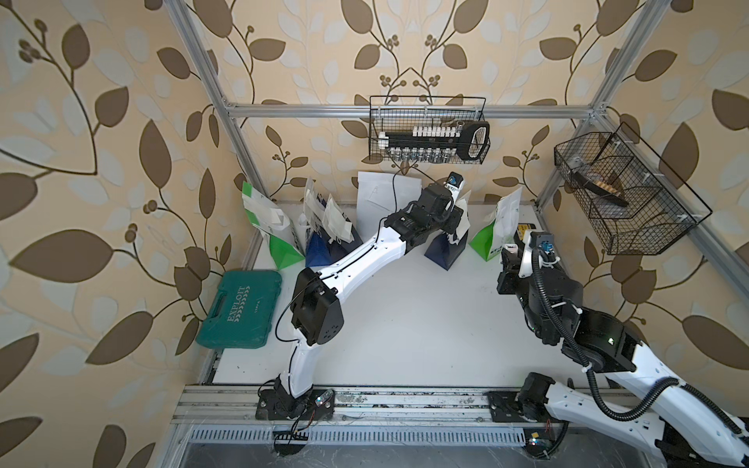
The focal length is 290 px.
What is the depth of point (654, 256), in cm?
69.0
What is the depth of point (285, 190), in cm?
122.0
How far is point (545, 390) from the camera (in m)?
0.642
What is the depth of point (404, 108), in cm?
92.0
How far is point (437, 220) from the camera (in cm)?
65.7
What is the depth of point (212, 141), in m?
0.912
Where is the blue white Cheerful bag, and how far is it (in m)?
(314, 202), 0.947 m
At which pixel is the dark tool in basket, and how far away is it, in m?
(596, 182), 0.761 m
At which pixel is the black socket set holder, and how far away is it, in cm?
(467, 139), 84.8 cm
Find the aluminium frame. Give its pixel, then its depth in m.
(600, 113), 0.898 m
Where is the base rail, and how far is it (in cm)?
(361, 415), 74.0 cm
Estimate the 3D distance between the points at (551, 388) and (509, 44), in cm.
88.4
